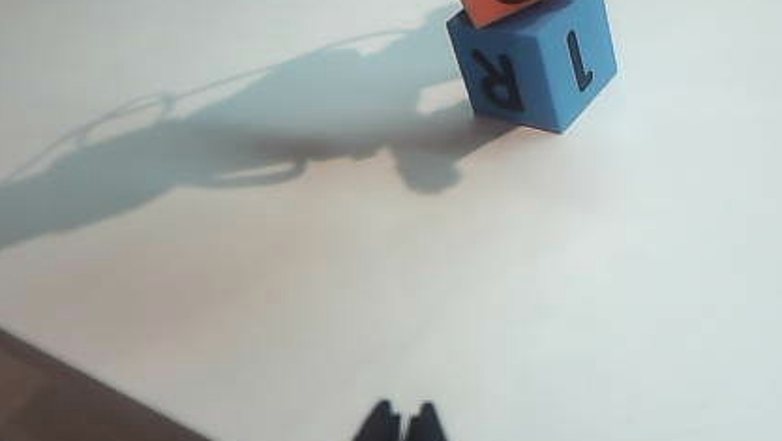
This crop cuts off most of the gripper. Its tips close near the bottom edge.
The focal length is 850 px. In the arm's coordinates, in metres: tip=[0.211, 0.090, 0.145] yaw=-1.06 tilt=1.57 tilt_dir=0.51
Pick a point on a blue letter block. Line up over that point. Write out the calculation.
Blue letter block: pixel (533, 55)
Going straight down, the gripper lands: below the picture
Gap right in the picture: about 0.003 m
Gap up in the picture: about 0.248 m
Picture right, in the arm's axes = (cos(yaw), sin(yaw)) = (cos(-1.06), sin(-1.06)) = (0.489, -0.872)
Picture up, in the arm's axes = (-sin(yaw), cos(yaw)) = (0.872, 0.489)
Move = gap right * picture right + gap up * picture up = 0.003 * (0.489, -0.872) + 0.248 * (0.872, 0.489) = (0.218, 0.119) m
Goal = tip + move = (0.211, 0.090) + (0.218, 0.119) = (0.429, 0.209) m
Length of the move = sqrt(0.218^2 + 0.119^2) = 0.248 m
Lined up to begin with (within 0.02 m)? 0.248 >= 0.02, so no
